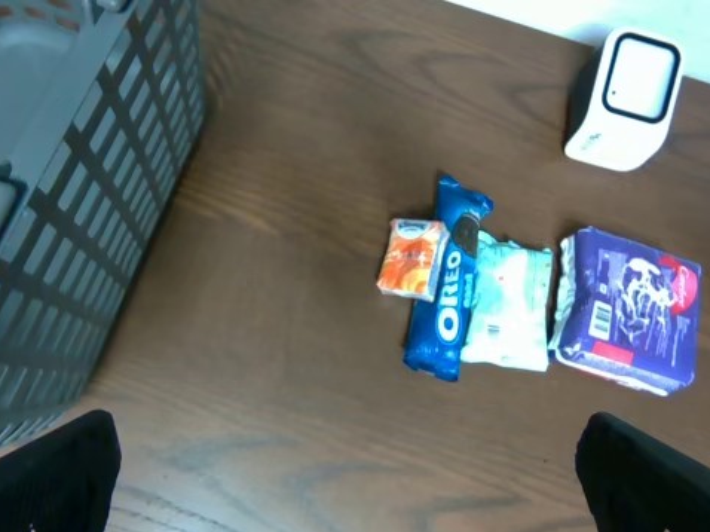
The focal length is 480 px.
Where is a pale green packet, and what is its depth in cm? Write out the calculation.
Location: (514, 268)
Opposite edges: (503, 366), (518, 245)
Apparent size = √((518 − 503)² + (366 − 245)²) = 122 px
Physical size ≈ 11.5 cm
Depth = focal length × physical size / apparent size = 480 × 11.5 / 122 = 45.2 cm
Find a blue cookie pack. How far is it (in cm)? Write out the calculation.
Location: (441, 317)
Opposite edges: (430, 372), (466, 188)
Apparent size = √((466 − 430)² + (372 − 188)²) = 187 px
Physical size ≈ 18.6 cm
Depth = focal length × physical size / apparent size = 480 × 18.6 / 187 = 47.7 cm
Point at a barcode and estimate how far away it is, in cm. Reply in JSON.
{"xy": [600, 324], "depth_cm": 42.5}
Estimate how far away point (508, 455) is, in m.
0.445
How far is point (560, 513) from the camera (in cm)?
43.7
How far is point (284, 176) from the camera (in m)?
0.494
